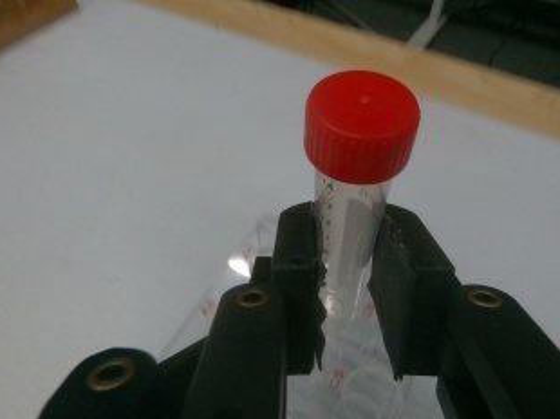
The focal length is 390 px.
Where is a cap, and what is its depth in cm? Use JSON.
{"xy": [362, 116], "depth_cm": 6.0}
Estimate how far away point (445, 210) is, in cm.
24.8
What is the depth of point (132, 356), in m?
0.060
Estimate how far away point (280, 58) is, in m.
0.341
